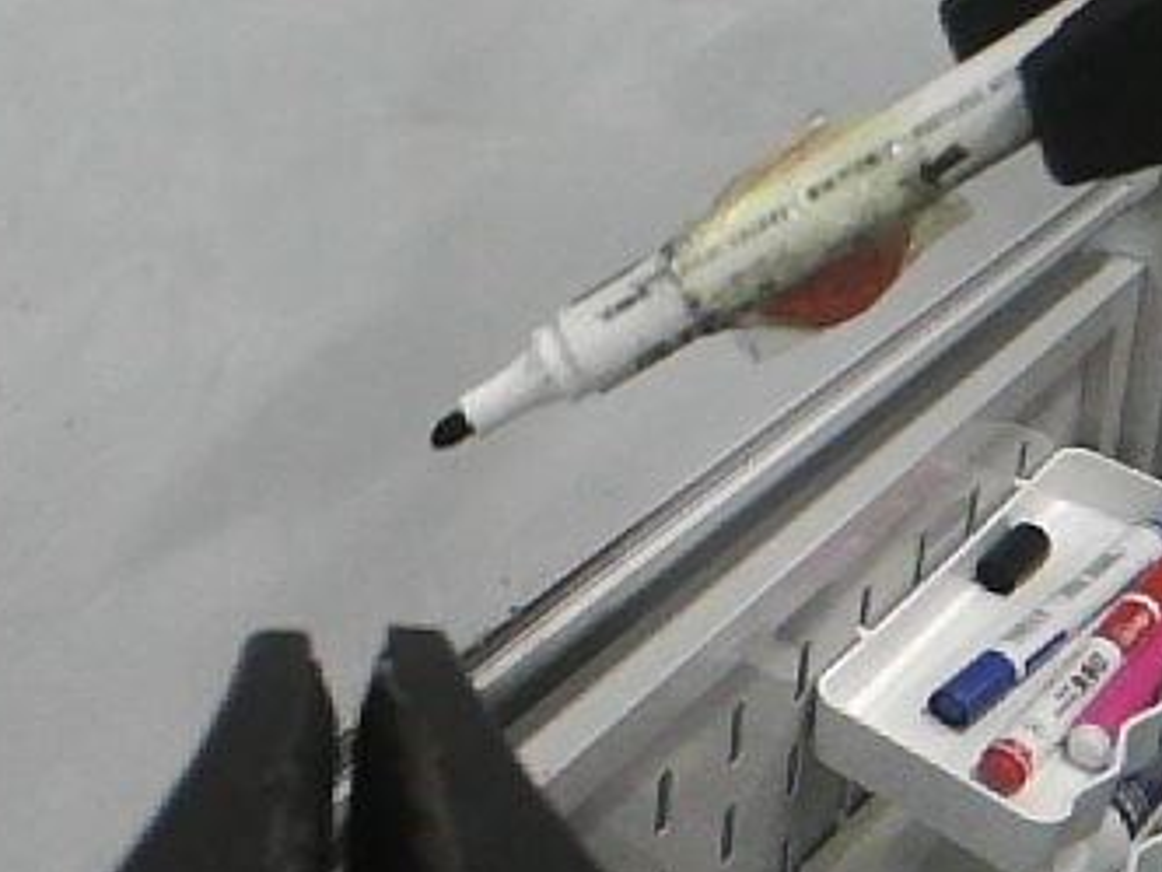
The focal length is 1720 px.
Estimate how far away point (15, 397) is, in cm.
28.1
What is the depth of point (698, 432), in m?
0.459
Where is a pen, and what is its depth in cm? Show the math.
Pixel: (852, 183)
Opposite edges: (459, 403), (1019, 92)
Span in pixels = √((1019 − 459)² + (403 − 92)²) = 641 px
Physical span ≈ 9.1 cm
Distance from the camera = focal length × physical span ÷ span in pixels = 1720 × 9.1 ÷ 641 = 24.4 cm
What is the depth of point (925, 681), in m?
0.603
